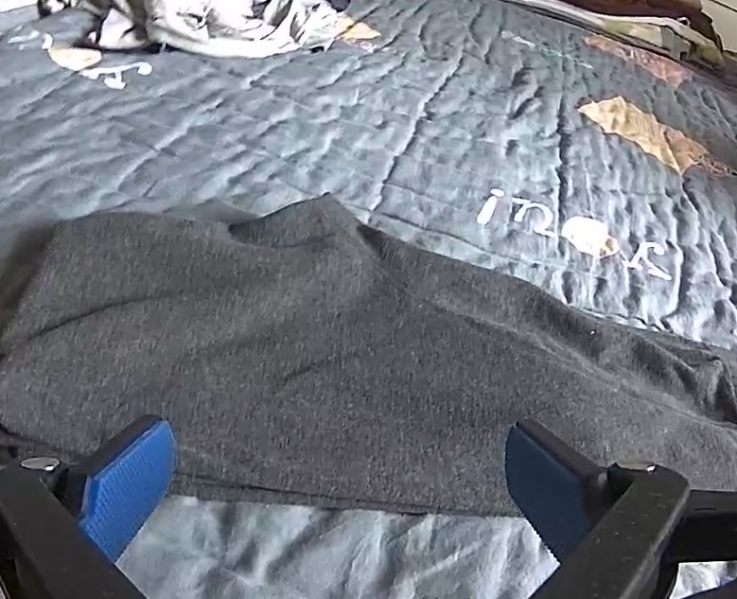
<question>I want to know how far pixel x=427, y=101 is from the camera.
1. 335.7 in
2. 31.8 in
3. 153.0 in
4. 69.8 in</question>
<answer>2</answer>
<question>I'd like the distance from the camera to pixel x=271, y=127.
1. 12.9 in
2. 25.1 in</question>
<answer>2</answer>
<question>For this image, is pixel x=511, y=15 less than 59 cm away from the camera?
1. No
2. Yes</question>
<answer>1</answer>
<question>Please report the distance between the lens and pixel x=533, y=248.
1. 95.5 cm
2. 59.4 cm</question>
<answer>2</answer>
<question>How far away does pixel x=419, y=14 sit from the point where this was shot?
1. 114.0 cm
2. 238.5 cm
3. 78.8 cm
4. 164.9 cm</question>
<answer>1</answer>
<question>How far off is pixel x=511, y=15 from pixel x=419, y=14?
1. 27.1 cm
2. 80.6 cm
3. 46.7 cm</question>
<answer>1</answer>
